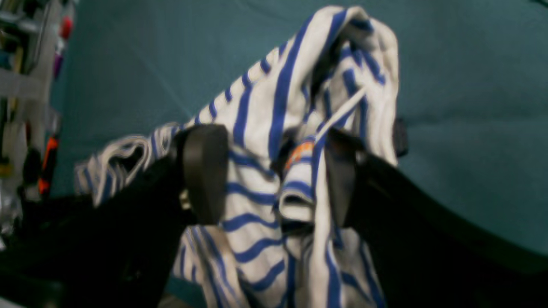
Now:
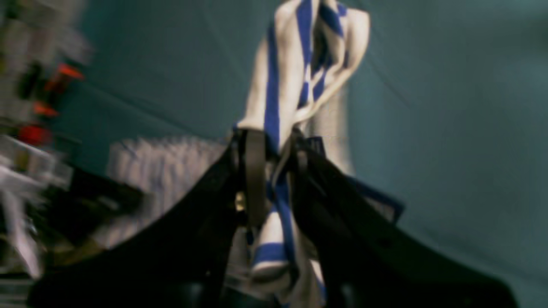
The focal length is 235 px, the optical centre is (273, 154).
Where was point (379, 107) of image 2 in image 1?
[246, 33]
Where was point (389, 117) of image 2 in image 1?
[256, 38]
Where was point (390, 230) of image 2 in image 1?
on the gripper
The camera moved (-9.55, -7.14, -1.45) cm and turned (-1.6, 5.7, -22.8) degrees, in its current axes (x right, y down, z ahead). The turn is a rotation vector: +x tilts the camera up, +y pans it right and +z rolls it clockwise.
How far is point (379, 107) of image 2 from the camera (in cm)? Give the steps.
In image 1: (246, 33)
Lens distortion: small
Corrected for the turn = (246, 33) rotated by (1.6, -5.7, 22.8) degrees = (274, 18)
Parallax in x = 274 - 379 = -105 px
Pixels from centre = 274 - 273 = 1 px
Depth = (focal length · move right - pixels from centre · move ahead) / parallax = (235 · (-9.55) - 1 · (-1.45)) / (-105) = (-2244.25 - (-1.45)) / (-105) = -2242.8 / (-105) = 21.4 cm
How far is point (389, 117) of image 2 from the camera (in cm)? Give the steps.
In image 1: (256, 38)
Lens distortion: small
Corrected for the turn = (256, 38) rotated by (1.6, -5.7, 22.8) degrees = (281, 28)
Parallax in x = 281 - 389 = -108 px
Pixels from centre = 281 - 273 = 8 px
Depth = (focal length · move right - pixels from centre · move ahead) / parallax = (235 · (-9.55) - 8 · (-1.45)) / (-108) = (-2244.25 - (-11.6)) / (-108) = -2232.65 / (-108) = 20.7 cm
